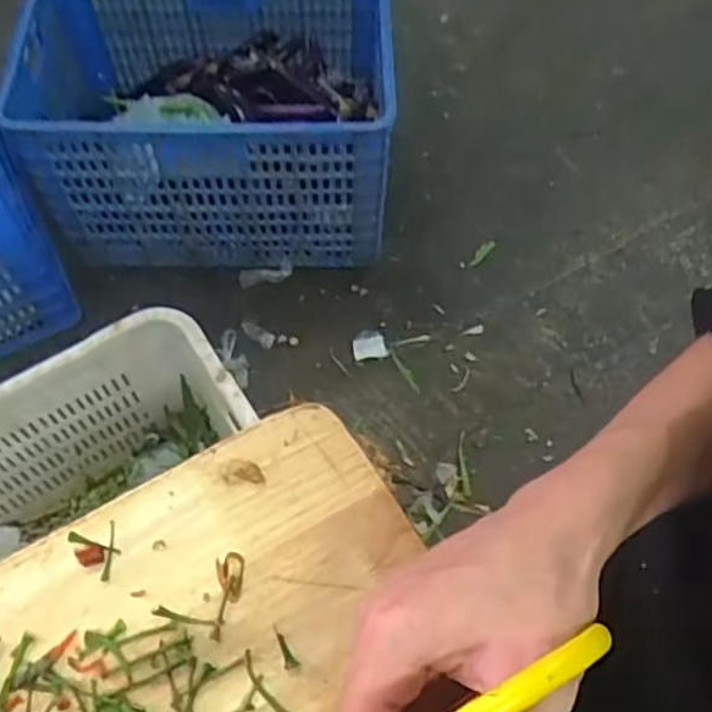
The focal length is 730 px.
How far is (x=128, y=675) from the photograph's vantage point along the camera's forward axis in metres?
0.360

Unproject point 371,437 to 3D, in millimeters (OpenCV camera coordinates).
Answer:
(26, 136, 1225)

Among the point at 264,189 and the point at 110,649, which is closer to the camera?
the point at 110,649

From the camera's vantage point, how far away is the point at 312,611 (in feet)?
1.239

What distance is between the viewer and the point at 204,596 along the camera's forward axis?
37.8 centimetres

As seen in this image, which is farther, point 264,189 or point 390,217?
point 390,217

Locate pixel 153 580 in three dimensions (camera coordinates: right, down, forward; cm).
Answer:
(-10.6, 11.7, 38.3)

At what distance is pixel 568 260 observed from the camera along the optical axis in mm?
1417

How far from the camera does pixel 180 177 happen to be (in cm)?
119.4

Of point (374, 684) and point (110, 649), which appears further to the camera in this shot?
point (110, 649)

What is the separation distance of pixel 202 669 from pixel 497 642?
0.172 meters

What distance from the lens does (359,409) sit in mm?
1256

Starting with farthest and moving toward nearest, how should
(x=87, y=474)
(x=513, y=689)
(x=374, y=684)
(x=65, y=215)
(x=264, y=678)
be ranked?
(x=65, y=215)
(x=87, y=474)
(x=264, y=678)
(x=374, y=684)
(x=513, y=689)

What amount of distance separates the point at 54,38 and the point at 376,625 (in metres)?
1.316

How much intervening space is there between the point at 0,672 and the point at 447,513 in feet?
2.886

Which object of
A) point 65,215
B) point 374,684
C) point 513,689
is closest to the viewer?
point 513,689

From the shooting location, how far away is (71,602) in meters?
0.377

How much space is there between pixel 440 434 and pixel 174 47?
936 millimetres

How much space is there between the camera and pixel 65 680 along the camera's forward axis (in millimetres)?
357

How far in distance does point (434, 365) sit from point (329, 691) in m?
0.960

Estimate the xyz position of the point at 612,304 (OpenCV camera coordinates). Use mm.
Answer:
(469, -94, 1350)

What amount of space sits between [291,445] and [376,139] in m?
0.796

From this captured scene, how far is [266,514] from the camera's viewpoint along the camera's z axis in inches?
15.70
